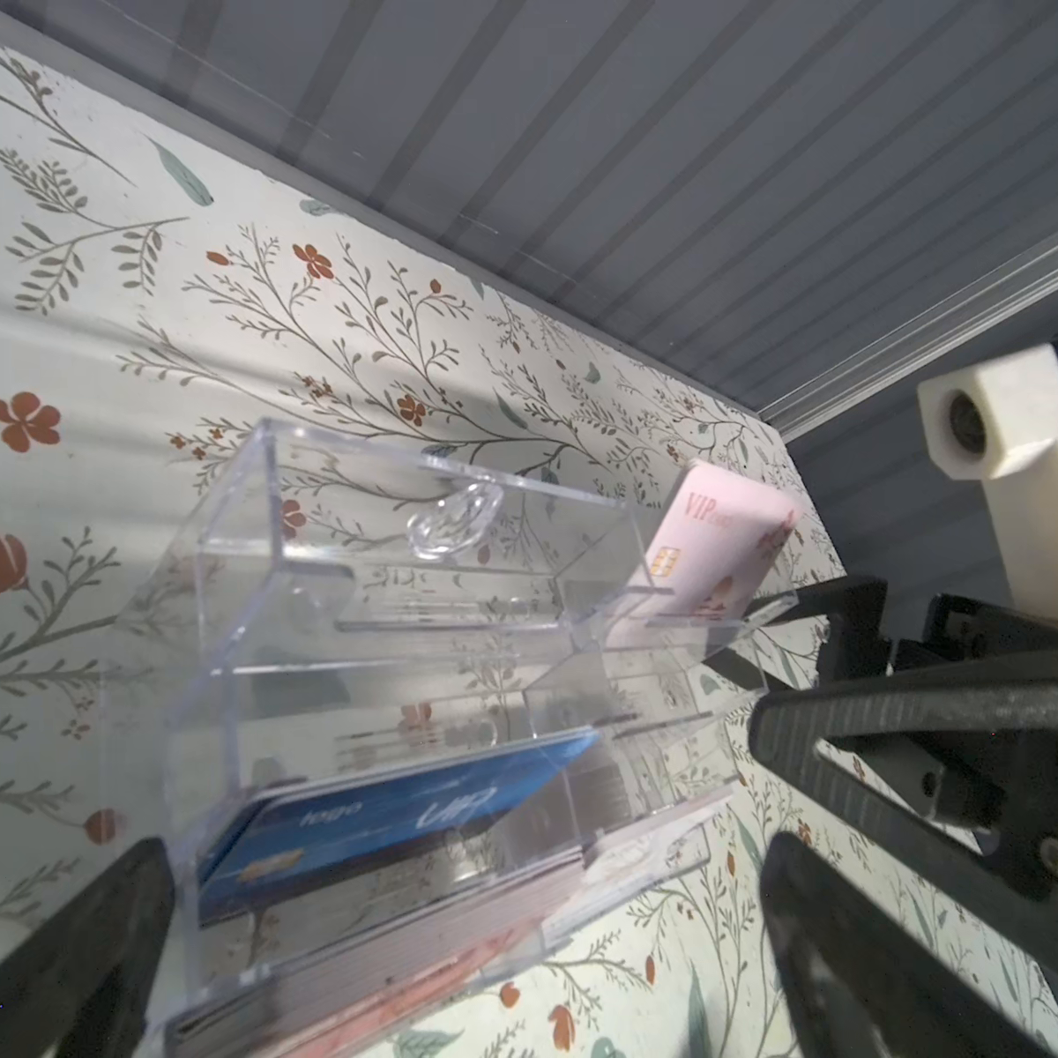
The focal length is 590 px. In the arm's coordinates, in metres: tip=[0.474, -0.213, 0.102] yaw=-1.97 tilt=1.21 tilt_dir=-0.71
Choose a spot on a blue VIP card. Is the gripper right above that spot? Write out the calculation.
Blue VIP card: pixel (295, 839)
Going straight down, the gripper lands at: (243, 922)
Gap right in the image ≈ -0.017 m (measured parallel to the ground, though from here the point appears right of the landing spot)
Gap up in the image ≈ 0.006 m
Image right, in the arm's axes = (cos(yaw), sin(yaw)) = (cos(-1.97), sin(-1.97)) = (-0.389, -0.921)
Image up, in the arm's axes = (-sin(yaw), cos(yaw)) = (0.921, -0.389)
Move = gap right × image right + gap up × image up = -0.017 × (-0.389, -0.921) + 0.006 × (0.921, -0.389) = (0.012, 0.013) m
Target = tip + move = (0.474, -0.213) + (0.012, 0.013) = (0.486, -0.200) m
Distance to move = √(0.012² + 0.013²) = 0.018 m
Lined up (within 0.02 m)? 0.018 < 0.02, so yes
